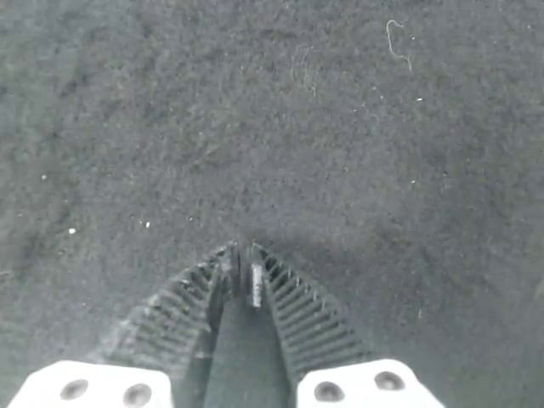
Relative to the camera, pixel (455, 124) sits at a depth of 146 millimetres.
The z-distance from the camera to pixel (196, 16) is 138 millimetres.
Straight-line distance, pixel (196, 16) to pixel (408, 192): 100 millimetres.
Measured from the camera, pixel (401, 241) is 141 millimetres away.
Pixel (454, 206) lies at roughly 144 millimetres from the camera.
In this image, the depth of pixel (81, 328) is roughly 129 millimetres.
